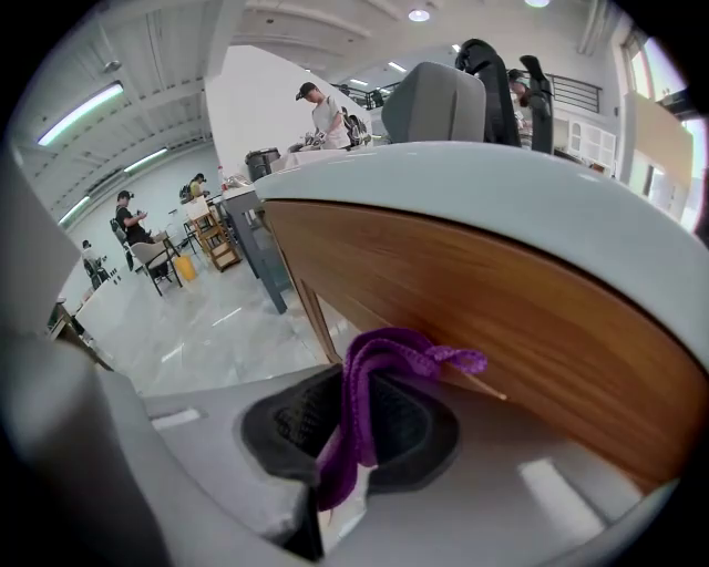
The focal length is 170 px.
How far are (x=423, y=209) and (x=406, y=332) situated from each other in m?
0.075

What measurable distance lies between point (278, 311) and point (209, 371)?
0.596 m

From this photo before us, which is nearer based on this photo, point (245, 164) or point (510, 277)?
point (510, 277)

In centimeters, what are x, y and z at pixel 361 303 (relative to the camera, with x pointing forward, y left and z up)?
(13.9, -0.5, -1.7)

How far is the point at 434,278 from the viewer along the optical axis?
0.074 meters

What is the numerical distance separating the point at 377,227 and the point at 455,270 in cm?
4.4

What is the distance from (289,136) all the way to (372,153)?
3912 millimetres

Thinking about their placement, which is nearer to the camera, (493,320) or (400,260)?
(493,320)

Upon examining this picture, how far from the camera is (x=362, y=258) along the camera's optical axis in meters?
0.107

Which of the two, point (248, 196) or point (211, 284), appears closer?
point (248, 196)

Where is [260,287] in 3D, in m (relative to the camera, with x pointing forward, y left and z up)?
(1.363, 0.843, -0.028)

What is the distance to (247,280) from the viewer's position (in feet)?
4.850

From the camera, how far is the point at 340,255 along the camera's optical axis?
12.4 cm

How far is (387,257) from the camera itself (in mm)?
90

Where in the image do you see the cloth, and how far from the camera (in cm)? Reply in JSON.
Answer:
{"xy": [360, 390], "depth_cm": 9.4}

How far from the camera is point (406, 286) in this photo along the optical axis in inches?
3.56

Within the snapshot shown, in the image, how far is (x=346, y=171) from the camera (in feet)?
0.262

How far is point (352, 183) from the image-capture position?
81 millimetres
